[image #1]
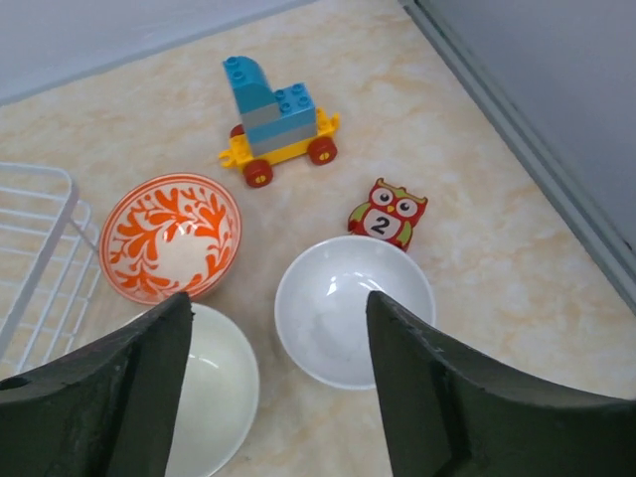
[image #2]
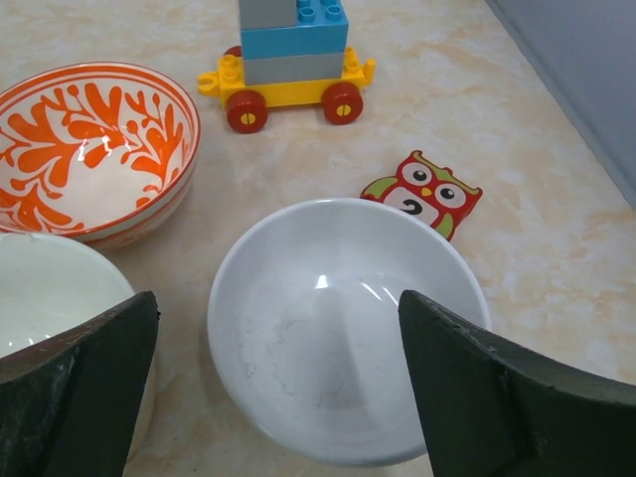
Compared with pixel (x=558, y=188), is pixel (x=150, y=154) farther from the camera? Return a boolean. false
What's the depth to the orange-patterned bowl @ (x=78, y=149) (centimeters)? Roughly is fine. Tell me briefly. It's roughly 24 centimeters from the lens.
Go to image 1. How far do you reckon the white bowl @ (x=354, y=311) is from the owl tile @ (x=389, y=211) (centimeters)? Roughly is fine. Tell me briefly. roughly 9 centimeters
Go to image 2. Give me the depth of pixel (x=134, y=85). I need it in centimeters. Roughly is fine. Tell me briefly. Close to 23 centimeters.
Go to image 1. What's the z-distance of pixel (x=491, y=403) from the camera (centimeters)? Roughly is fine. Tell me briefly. Its depth is about 6 centimeters.
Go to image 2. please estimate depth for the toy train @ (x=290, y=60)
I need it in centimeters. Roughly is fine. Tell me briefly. The depth is 27 centimeters.
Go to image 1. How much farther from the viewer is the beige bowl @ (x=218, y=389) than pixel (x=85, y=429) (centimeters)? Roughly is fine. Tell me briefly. The beige bowl @ (x=218, y=389) is farther by 26 centimeters.
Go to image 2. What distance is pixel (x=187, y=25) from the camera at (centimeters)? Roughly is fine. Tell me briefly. Looks like 35 centimeters.
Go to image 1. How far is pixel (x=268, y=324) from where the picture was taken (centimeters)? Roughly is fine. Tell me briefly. Around 35 centimeters.
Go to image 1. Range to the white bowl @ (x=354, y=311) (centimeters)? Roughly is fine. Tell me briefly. 35 centimeters, roughly.
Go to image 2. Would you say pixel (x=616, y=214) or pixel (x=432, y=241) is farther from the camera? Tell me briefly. pixel (x=616, y=214)
